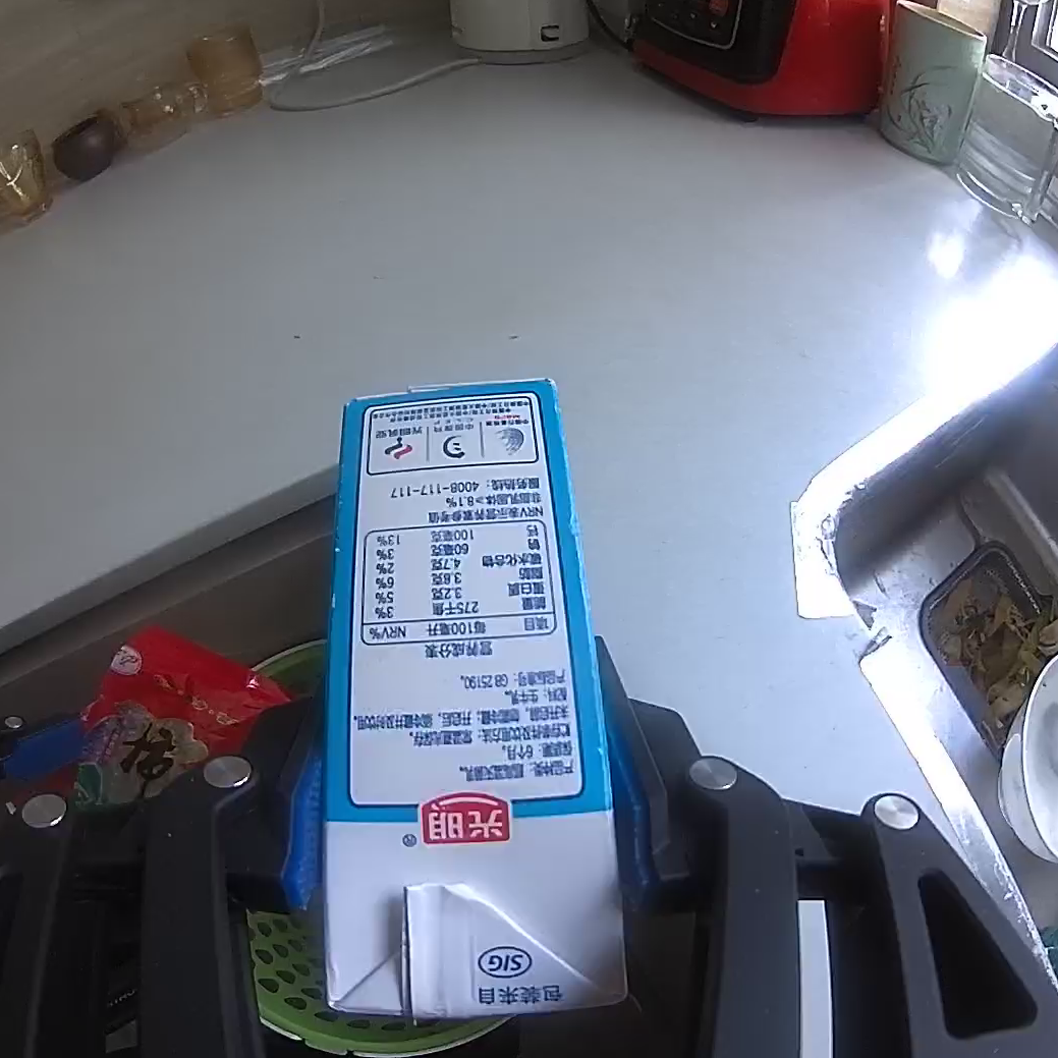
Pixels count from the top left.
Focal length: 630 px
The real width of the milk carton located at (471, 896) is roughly 1.5 inches.
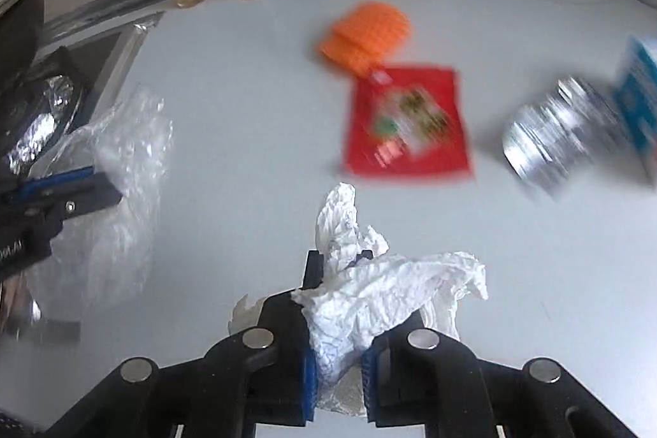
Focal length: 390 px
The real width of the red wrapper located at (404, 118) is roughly 3.4 inches.
